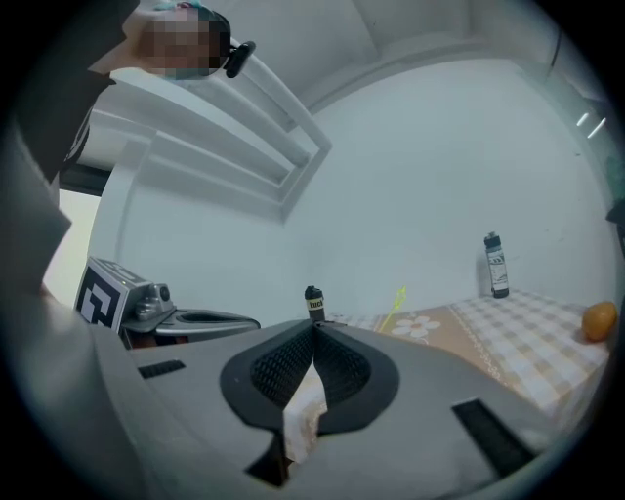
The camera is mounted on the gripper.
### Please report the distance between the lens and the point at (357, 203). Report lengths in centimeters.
81.3 centimeters

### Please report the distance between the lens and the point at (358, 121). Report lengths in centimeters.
84.4 centimeters

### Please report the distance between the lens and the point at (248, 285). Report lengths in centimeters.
77.5 centimeters

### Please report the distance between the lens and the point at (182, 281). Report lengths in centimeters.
50.5 centimeters

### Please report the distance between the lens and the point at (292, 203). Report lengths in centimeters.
109.5 centimeters

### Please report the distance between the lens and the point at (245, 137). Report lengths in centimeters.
80.8 centimeters

